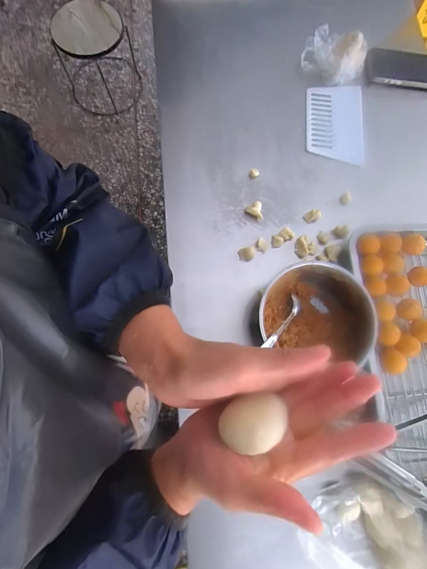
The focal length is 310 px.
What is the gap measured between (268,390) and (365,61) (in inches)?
30.40

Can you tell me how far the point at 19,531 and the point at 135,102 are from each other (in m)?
1.879

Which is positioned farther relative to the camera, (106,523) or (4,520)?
(106,523)

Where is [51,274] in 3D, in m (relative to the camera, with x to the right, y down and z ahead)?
(-0.108, -0.007, 0.208)

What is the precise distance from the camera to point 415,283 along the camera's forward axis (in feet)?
1.770

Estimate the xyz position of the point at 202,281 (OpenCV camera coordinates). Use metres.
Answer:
(-0.020, -0.006, 0.561)

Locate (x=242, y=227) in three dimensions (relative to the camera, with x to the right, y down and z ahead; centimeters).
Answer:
(5.4, -10.6, 57.8)

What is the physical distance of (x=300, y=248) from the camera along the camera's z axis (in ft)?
1.869

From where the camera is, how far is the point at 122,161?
148.9cm

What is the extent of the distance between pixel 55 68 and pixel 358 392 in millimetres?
2092

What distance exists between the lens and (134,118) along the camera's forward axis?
164.5 centimetres

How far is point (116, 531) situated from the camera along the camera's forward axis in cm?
20.5

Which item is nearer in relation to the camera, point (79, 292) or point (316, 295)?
point (79, 292)

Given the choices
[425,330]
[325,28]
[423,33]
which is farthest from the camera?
[423,33]

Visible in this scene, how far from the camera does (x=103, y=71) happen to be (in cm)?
166.7

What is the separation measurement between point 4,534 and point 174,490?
4.61 inches

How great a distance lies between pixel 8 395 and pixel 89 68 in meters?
1.973

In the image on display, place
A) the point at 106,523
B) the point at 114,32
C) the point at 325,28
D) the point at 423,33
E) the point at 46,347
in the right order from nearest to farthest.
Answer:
the point at 46,347
the point at 106,523
the point at 325,28
the point at 423,33
the point at 114,32

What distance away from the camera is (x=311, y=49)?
680mm

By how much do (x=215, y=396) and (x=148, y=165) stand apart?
1.486 metres

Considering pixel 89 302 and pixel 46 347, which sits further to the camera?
pixel 89 302

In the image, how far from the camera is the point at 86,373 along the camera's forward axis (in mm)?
208

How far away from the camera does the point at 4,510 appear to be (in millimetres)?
133
